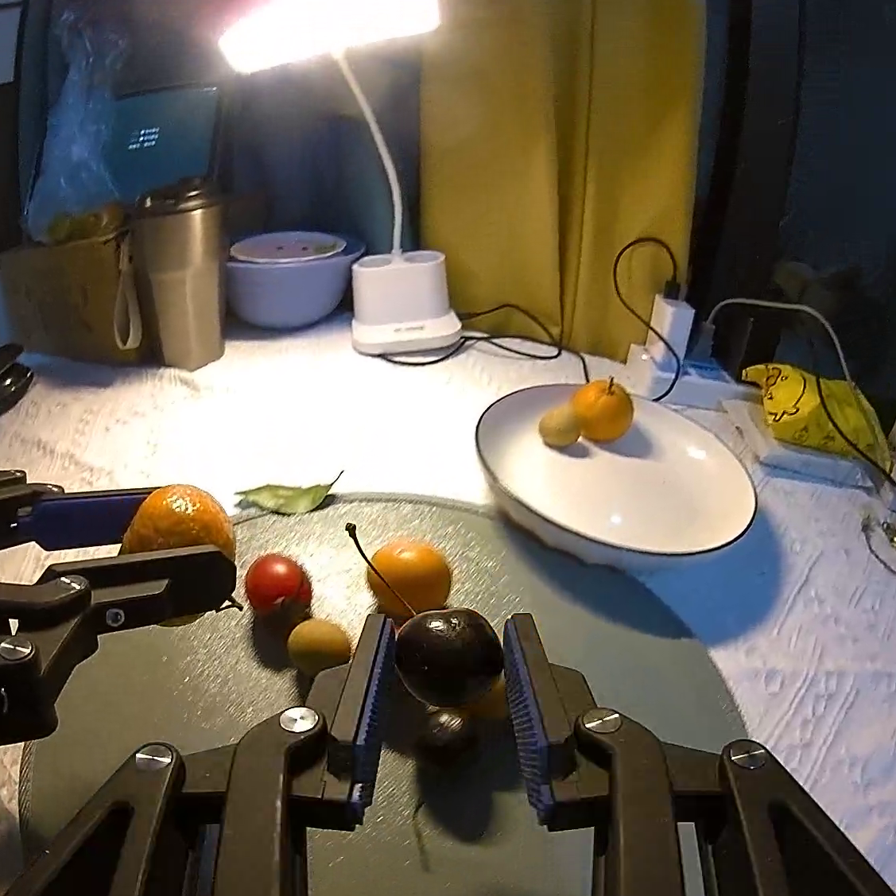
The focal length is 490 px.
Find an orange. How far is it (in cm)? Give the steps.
Pixel: (602, 404)
Edges: (592, 381), (616, 440)
Apparent size = sqrt((616 - 592)**2 + (440 - 381)**2) = 64 px
True size ~ 4.3 cm
Distance = focal length * true size / apparent size = 490 * 4.3 / 64 = 32.9 cm
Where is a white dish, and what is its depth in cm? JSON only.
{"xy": [645, 501], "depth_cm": 28.1}
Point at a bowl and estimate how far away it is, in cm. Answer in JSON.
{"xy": [288, 278], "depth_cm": 39.3}
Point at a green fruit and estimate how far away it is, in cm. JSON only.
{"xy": [319, 645], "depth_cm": 17.6}
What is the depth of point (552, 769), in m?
0.070
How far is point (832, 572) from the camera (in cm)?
24.2
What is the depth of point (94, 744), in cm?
14.4
